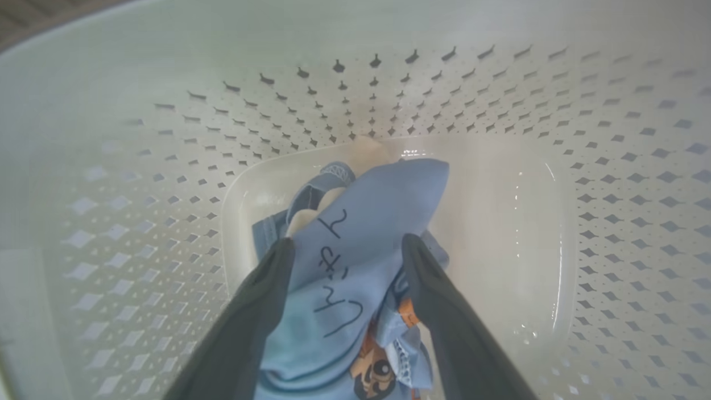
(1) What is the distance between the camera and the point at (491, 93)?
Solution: It's about 14 centimeters away.
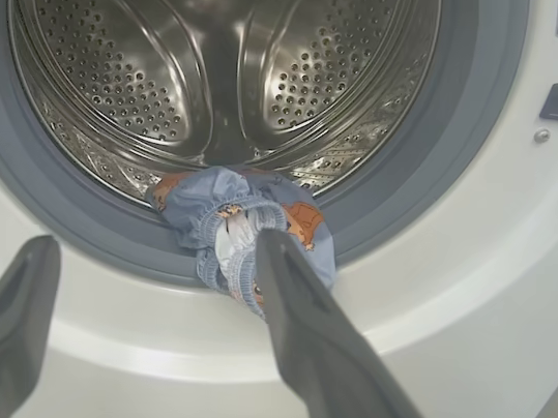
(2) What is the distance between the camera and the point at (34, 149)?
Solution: It's about 33 centimeters away.
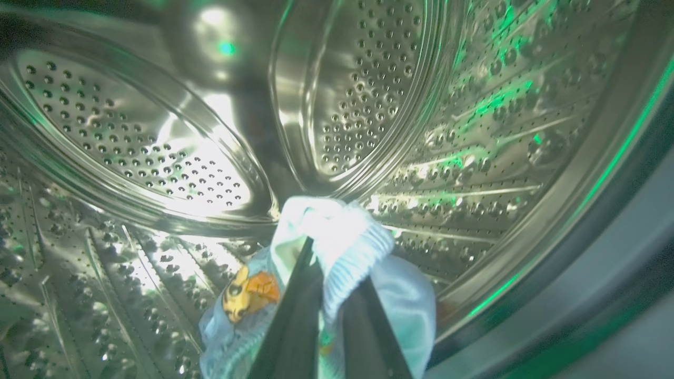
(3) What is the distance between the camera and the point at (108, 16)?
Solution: It's about 22 centimeters away.
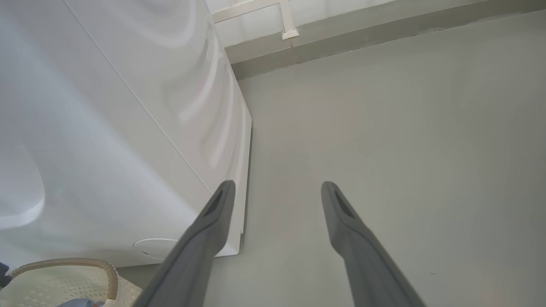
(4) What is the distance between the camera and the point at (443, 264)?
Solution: It's about 32 centimeters away.
